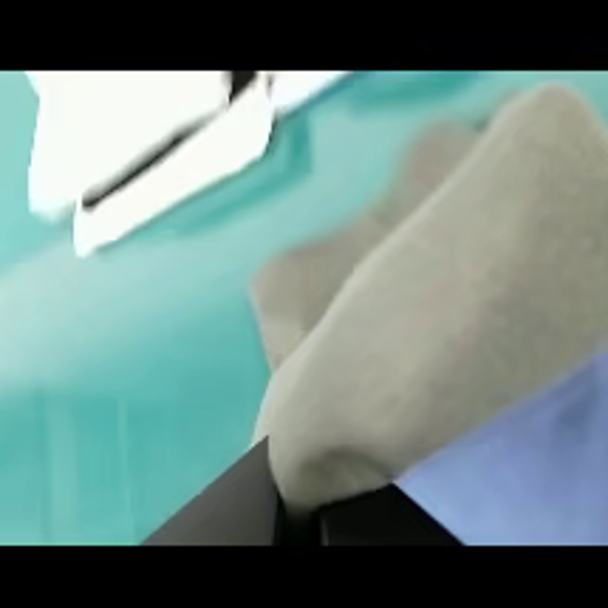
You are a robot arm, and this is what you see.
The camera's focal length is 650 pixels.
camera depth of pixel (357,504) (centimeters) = 11.7
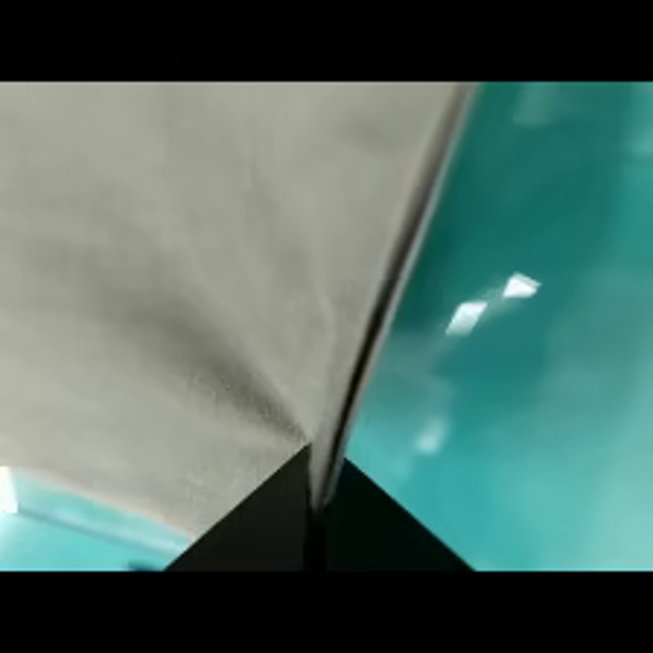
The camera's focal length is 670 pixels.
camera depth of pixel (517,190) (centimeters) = 16.9
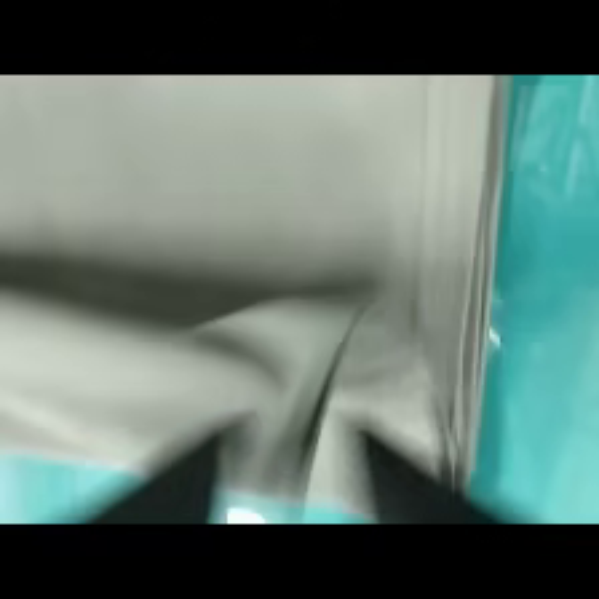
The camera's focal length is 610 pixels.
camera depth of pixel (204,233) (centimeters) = 24.3
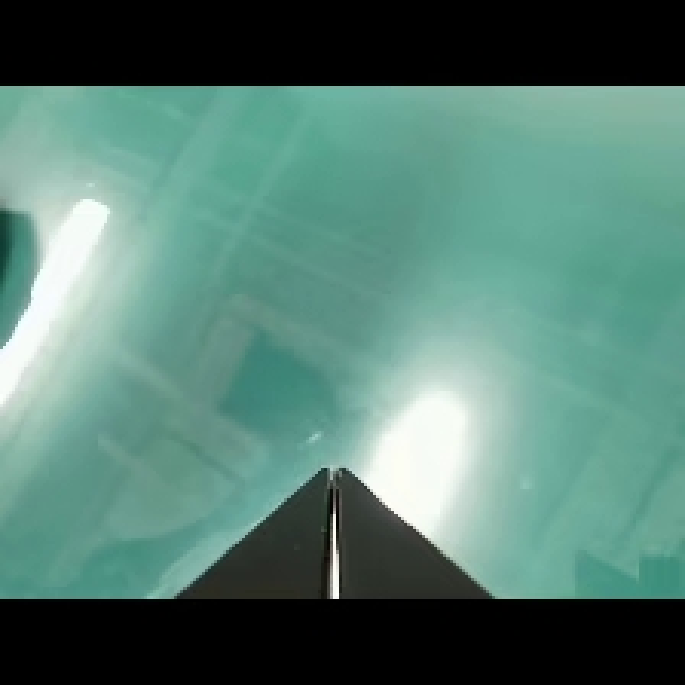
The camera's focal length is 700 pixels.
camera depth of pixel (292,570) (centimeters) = 11.4
